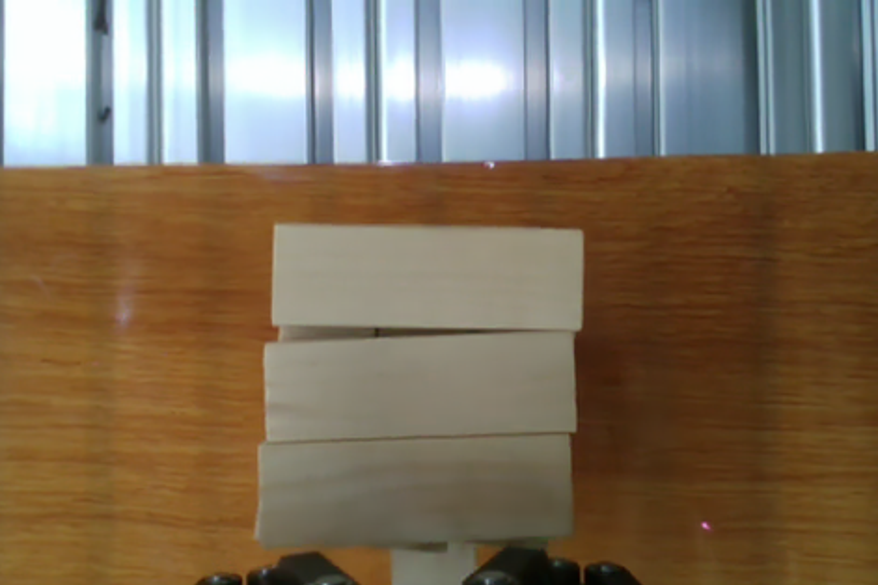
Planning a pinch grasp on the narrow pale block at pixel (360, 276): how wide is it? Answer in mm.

24 mm.

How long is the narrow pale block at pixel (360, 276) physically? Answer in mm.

74 mm.

